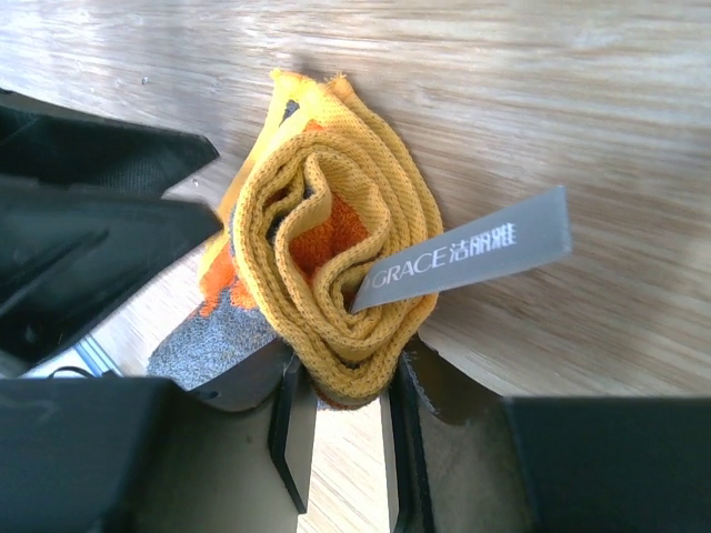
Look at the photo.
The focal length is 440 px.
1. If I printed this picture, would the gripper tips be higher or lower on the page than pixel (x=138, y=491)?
The gripper tips are higher in the picture.
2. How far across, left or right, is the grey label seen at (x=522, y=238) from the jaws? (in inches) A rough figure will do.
I need to move sideways to line up with the grey label seen at (x=522, y=238), and the move is 1 in right.
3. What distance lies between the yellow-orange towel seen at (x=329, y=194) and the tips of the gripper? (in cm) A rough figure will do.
From the end effector fingertips to the yellow-orange towel seen at (x=329, y=194) it is 5 cm.
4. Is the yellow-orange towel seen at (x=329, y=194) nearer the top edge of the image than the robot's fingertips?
Yes.
